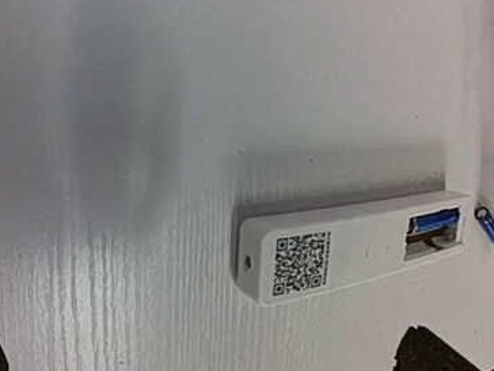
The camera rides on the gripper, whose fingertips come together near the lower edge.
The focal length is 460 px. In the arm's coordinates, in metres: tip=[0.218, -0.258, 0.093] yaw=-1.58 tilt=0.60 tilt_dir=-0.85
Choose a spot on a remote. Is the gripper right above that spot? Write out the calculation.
Remote: at (356, 246)
Spot straight below the gripper: (94, 251)
Gap right in the picture ≈ 0.113 m
Gap up in the picture ≈ -0.008 m
Picture right, in the arm's axes = (cos(yaw), sin(yaw)) = (cos(-1.58), sin(-1.58)) = (-0.009, -1.000)
Picture up, in the arm's axes = (-sin(yaw), cos(yaw)) = (1.000, -0.009)
Move = gap right × picture right + gap up × picture up = 0.113 × (-0.009, -1.000) + (-0.008) × (1.000, -0.009) = (-0.009, -0.113) m
New position = tip + move = (0.218, -0.258) + (-0.009, -0.113) = (0.209, -0.371) m
Distance to move = √((-0.009)² + (-0.113)²) = 0.113 m
Lined up (within 0.02 m)? 0.113 ≥ 0.02, so no
